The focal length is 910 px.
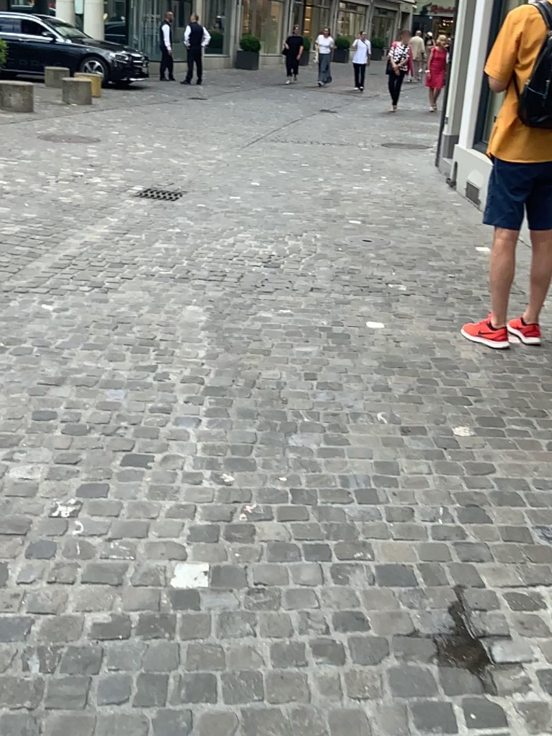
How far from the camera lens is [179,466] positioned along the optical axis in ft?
9.46

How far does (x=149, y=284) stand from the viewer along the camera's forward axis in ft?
15.8

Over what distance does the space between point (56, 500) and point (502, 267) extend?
7.68 feet

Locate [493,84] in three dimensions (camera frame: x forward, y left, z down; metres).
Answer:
(3.77, -0.92, -1.20)

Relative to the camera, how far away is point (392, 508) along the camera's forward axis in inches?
106

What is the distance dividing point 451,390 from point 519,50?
1.44 m

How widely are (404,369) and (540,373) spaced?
0.59m

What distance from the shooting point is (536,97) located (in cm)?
372

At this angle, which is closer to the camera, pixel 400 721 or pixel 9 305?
pixel 400 721

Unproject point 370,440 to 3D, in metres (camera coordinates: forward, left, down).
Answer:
(3.14, -0.33, 0.25)

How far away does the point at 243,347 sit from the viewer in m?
3.98

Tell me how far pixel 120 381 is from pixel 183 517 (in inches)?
41.8

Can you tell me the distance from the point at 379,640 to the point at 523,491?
3.02 ft

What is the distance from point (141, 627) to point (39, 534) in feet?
1.65

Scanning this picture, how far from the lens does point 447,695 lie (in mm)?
1949

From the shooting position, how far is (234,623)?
2.15 metres

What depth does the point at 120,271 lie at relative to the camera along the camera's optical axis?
196 inches

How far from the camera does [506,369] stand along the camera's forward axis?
3.90 meters

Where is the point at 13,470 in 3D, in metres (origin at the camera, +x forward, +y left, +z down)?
(2.81, 0.80, 0.31)
